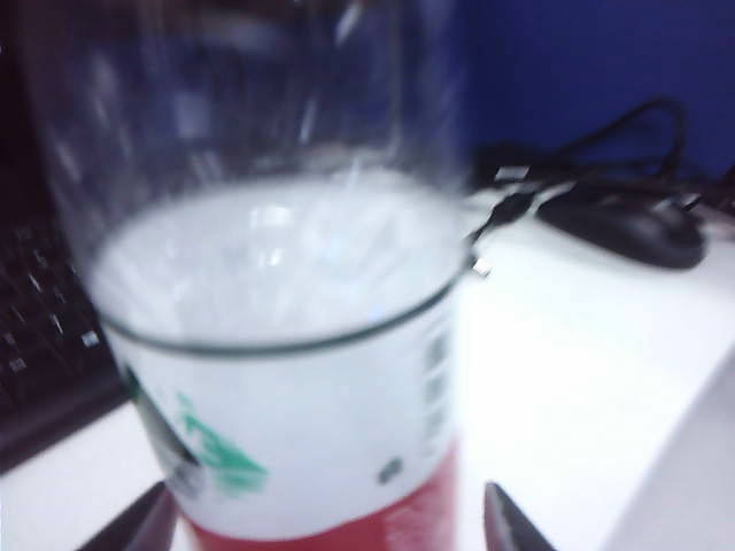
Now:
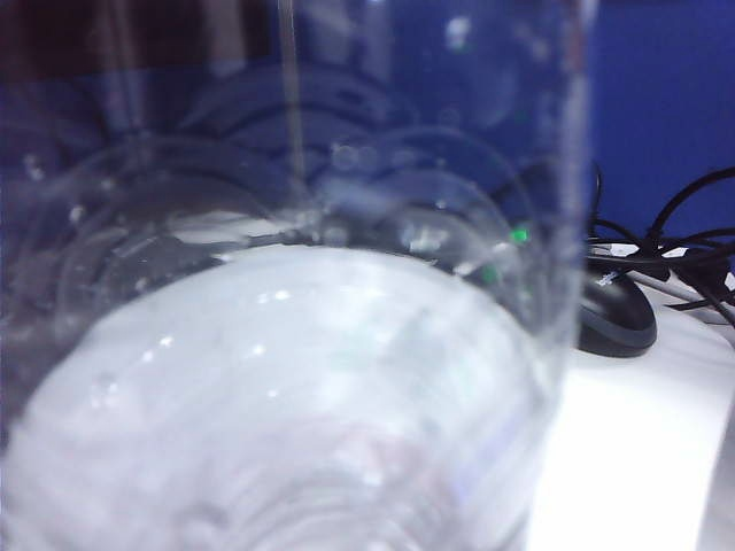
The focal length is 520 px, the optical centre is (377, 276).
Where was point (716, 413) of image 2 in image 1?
out of view
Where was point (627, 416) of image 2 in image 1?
[664, 313]
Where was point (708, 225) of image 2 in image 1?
out of view
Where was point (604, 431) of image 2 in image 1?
[641, 321]
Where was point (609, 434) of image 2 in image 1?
[644, 324]
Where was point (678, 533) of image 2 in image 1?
[684, 388]
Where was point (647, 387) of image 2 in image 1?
[688, 296]
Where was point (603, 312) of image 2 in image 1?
[658, 233]
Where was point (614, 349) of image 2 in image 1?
[665, 265]
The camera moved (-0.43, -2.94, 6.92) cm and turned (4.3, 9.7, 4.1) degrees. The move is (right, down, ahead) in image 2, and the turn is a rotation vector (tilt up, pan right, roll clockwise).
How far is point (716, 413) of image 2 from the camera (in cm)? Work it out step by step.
Match in image 1: out of view, so can't triangulate
Depth by eye ~ 23.4 cm
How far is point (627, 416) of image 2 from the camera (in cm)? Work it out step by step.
Match in image 1: (664, 313)
Lens distortion: small
Without the rotation = (664, 313) rotated by (-4.3, -9.7, -4.1) degrees = (563, 332)
Shift in y = 332 - 416 = -84 px
Pixels from centre = 332 - 276 = 56 px
Depth = (focal length * move down - pixels from centre * move ahead) / shift = (520 * (-2.94) - 56 * 6.92) / (-84) = (-1528.8 - 387.52) / (-84) = -1916.32 / (-84) = 22.8 cm
